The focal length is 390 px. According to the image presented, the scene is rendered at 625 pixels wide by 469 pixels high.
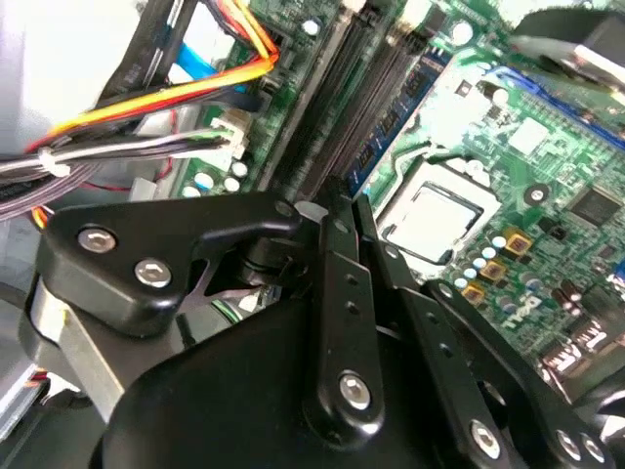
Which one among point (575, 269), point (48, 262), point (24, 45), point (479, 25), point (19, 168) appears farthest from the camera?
point (575, 269)

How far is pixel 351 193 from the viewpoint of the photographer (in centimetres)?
16.3

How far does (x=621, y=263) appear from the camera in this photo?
0.204m

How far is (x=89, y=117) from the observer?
122 mm

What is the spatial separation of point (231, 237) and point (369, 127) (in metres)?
0.098

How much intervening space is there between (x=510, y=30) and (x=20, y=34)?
21.2 cm

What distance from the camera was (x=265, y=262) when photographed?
11.3 cm

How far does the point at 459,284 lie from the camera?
0.677ft

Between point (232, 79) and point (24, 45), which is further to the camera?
point (24, 45)

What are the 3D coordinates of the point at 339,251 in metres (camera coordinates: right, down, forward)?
(0.008, 0.006, 0.111)

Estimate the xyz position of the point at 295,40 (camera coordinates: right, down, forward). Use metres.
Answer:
(-0.006, -0.076, 0.154)

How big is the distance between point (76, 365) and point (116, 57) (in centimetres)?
15.5

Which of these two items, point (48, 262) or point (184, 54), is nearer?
point (48, 262)

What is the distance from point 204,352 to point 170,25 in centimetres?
9.2

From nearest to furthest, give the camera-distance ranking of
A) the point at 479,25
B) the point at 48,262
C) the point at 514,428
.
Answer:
the point at 48,262, the point at 514,428, the point at 479,25

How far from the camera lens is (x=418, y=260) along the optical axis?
201 millimetres

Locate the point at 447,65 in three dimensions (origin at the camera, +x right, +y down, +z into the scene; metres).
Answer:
(0.051, -0.061, 0.142)

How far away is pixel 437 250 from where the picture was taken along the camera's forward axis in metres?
0.198

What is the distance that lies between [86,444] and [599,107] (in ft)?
0.943

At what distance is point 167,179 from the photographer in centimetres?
19.8

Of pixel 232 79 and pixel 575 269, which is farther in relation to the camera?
pixel 575 269

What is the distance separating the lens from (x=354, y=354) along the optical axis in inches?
2.88

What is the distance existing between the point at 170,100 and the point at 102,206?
5.3 cm
